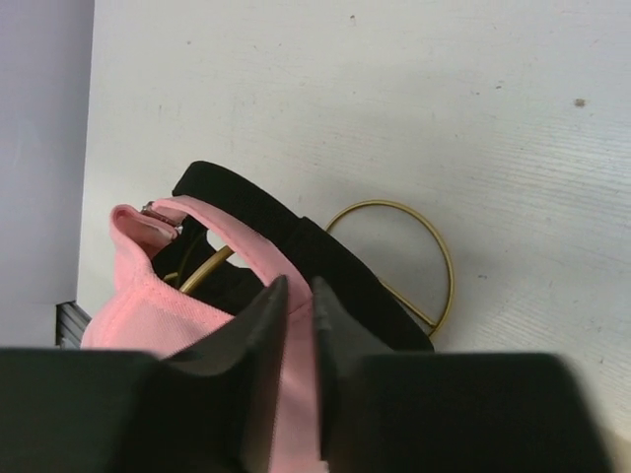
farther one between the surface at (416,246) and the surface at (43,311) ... The surface at (43,311)
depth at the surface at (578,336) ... 0.276 m
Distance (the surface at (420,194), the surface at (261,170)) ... 0.190 m
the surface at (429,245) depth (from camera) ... 0.335 m
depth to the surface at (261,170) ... 0.441 m
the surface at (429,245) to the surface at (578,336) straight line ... 0.127 m
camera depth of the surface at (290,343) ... 0.148 m
